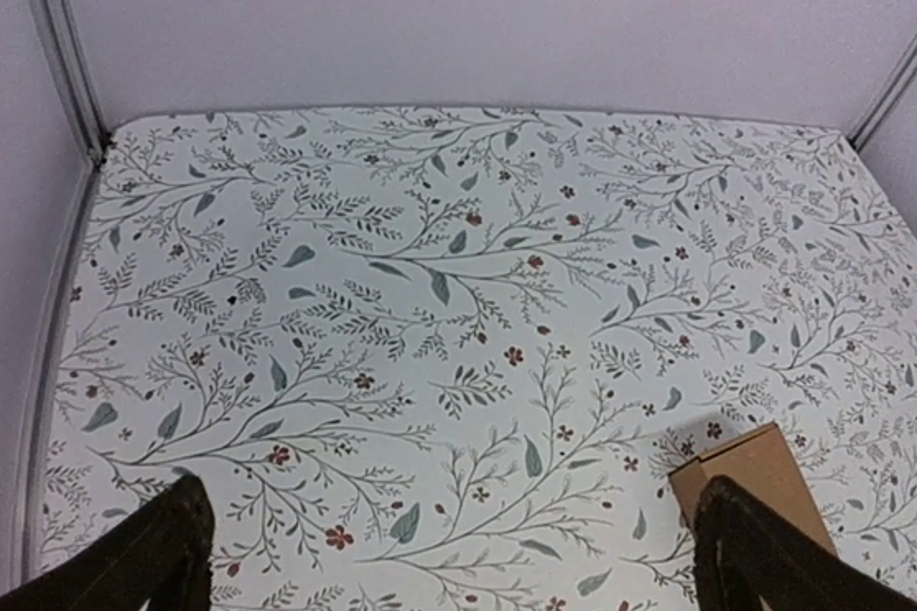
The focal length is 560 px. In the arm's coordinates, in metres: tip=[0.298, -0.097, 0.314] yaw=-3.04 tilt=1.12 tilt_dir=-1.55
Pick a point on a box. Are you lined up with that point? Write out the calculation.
Box: at (759, 460)
Spot straight below the gripper: (378, 587)
Offset right in the image ≈ 0.292 m
Offset up in the image ≈ 0.078 m
Image right, in the arm's axes = (cos(yaw), sin(yaw)) = (cos(-3.04), sin(-3.04)) = (-0.995, -0.101)
Image up, in the arm's axes = (-sin(yaw), cos(yaw)) = (0.101, -0.995)
Move = offset right · image right + offset up · image up = 0.292 · (-0.995, -0.101) + 0.078 · (0.101, -0.995) = (-0.283, -0.107) m
Target = tip + move = (0.298, -0.097) + (-0.283, -0.107) = (0.015, -0.204) m
Distance to move = √((-0.283)² + (-0.107)²) = 0.303 m
Lined up (within 0.02 m)? 0.303 ≥ 0.02, so no
